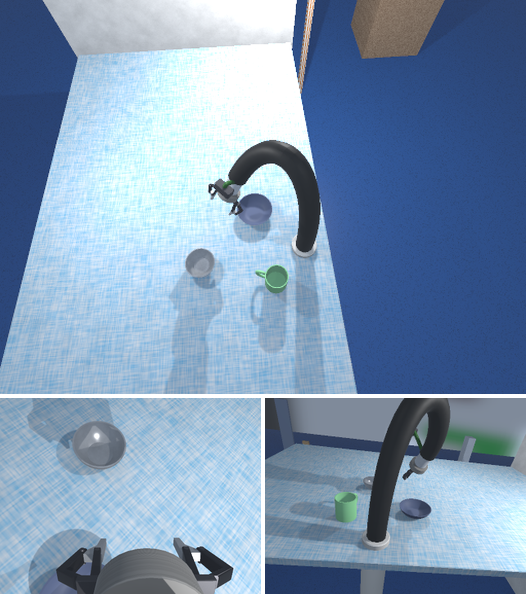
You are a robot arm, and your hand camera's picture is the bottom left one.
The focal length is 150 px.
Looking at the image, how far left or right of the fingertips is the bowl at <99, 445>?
7.8 cm to the left to line up with the bowl at <99, 445>.
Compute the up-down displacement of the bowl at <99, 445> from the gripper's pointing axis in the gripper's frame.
Just 11.3 cm up.
